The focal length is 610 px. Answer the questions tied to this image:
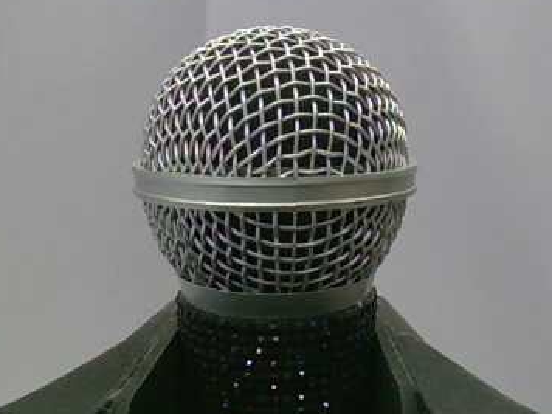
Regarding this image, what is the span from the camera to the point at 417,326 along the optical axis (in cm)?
77.0

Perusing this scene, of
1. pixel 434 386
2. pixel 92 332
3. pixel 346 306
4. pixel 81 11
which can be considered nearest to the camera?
pixel 434 386

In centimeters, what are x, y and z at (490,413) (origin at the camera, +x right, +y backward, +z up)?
(2.8, -7.6, -2.7)

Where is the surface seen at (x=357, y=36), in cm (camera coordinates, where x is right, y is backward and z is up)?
(10.0, -74.8, 20.8)

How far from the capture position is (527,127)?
0.667m

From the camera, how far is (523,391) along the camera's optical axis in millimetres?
712

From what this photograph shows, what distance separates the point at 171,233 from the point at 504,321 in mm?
686

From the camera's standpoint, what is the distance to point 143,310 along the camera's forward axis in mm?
856

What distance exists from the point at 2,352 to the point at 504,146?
60.5 centimetres

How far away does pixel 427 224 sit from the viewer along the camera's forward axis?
0.741 metres

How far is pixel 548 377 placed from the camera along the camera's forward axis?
2.279 ft

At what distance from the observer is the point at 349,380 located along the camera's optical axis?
0.111m

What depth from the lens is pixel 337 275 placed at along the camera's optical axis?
0.104 m

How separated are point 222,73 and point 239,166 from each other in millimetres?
16

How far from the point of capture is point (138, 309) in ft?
2.788

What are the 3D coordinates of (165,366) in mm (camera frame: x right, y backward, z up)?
(-20, -108, -28)

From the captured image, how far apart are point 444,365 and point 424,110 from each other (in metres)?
0.659

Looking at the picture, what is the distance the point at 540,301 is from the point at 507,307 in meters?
0.038

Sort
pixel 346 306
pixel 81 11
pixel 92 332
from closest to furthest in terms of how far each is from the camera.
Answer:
pixel 346 306 < pixel 81 11 < pixel 92 332

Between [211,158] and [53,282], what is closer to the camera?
[211,158]

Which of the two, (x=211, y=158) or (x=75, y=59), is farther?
(x=75, y=59)

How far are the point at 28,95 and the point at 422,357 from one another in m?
0.629
